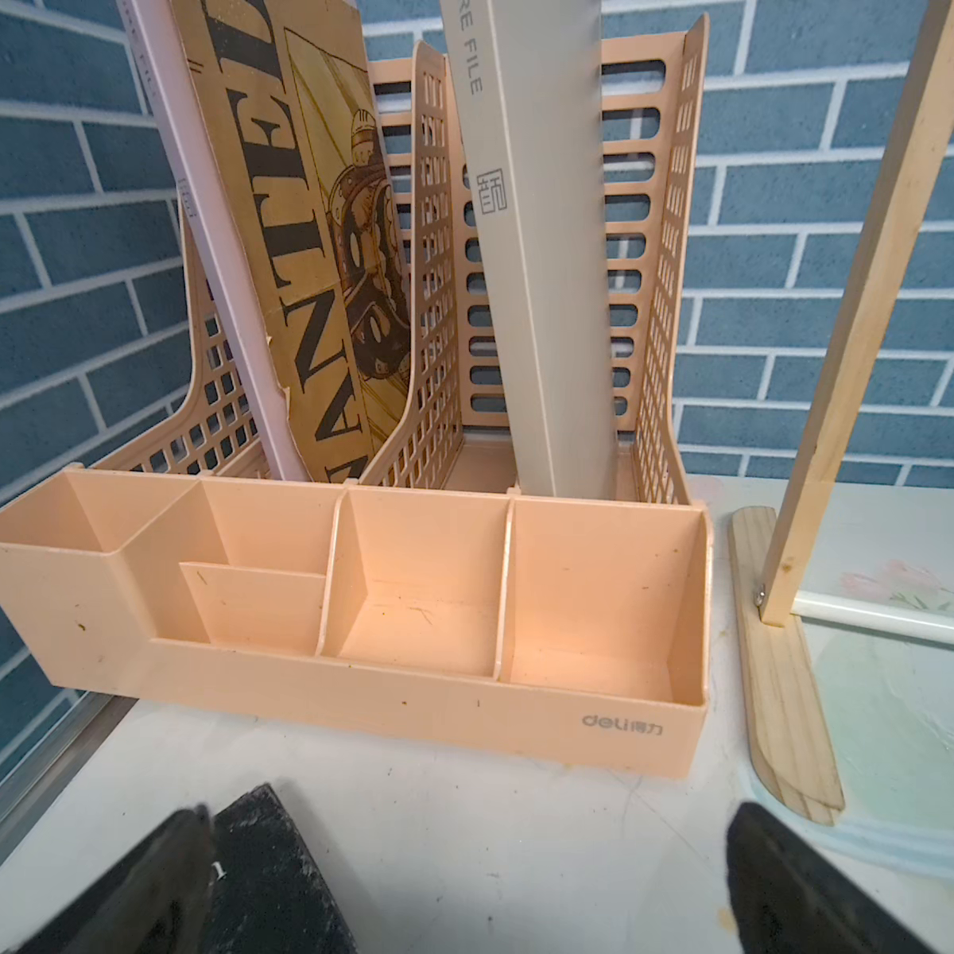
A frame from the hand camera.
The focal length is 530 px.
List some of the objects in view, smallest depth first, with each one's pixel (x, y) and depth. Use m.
- black rectangular object: [270, 895]; 0.191 m
- brown wanted poster book: [283, 88]; 0.264 m

